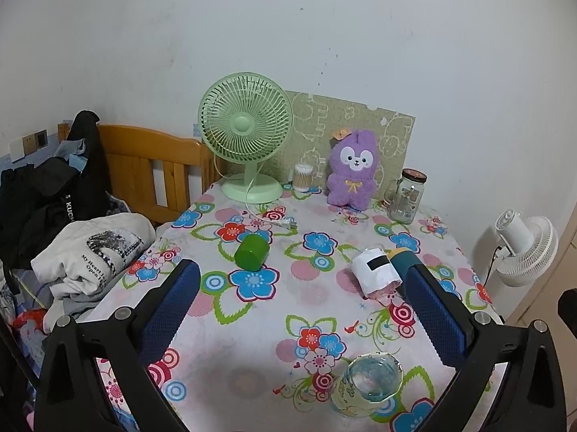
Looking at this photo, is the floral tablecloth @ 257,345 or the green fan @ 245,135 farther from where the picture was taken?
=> The more distant is the green fan.
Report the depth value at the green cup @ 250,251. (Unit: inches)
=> That's 15.5 in.
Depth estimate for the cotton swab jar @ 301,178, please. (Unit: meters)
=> Approximately 0.730 m.
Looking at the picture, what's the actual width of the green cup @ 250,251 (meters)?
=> 0.049 m
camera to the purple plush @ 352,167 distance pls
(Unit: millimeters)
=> It's roughly 655 mm from the lens.
